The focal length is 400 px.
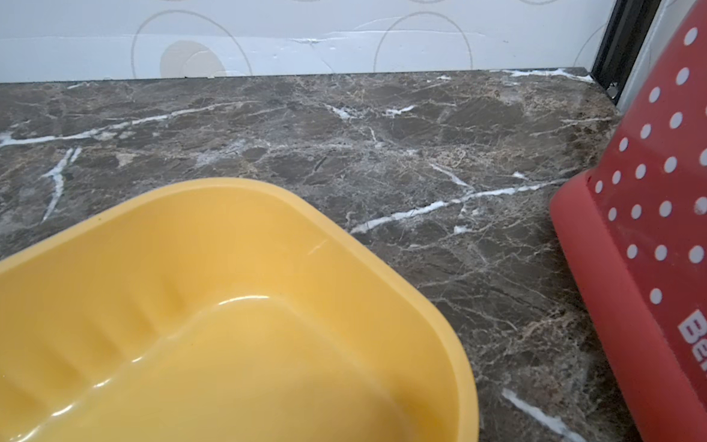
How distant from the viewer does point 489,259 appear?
0.23m

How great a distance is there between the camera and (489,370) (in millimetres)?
182

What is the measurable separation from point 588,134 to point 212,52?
0.35m

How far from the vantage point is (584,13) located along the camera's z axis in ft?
1.32

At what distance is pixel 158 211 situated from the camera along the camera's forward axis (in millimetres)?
185

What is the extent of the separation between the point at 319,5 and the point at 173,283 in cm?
29.8

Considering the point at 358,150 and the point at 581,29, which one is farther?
the point at 581,29

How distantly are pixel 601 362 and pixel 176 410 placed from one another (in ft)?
0.66

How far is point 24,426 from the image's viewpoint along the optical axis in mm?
182

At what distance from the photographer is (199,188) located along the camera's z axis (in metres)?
0.19

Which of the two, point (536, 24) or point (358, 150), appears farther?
point (536, 24)

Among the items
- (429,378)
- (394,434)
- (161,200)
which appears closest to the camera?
(429,378)

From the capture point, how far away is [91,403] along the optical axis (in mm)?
191

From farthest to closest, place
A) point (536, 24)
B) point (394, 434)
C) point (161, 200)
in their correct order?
1. point (536, 24)
2. point (161, 200)
3. point (394, 434)

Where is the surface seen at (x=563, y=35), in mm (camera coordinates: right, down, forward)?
(224, -183, 416)

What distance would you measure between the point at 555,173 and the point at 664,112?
126 millimetres

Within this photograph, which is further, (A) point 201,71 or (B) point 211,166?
(A) point 201,71

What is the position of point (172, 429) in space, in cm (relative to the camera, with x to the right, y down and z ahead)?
(-7.4, 8.2, 17.8)

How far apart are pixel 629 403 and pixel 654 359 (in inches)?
0.85

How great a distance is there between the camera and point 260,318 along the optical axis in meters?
0.21

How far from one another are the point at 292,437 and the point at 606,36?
0.46 metres

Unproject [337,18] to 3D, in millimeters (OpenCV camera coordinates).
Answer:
(-10, -176, 411)

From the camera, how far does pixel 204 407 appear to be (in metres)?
0.18
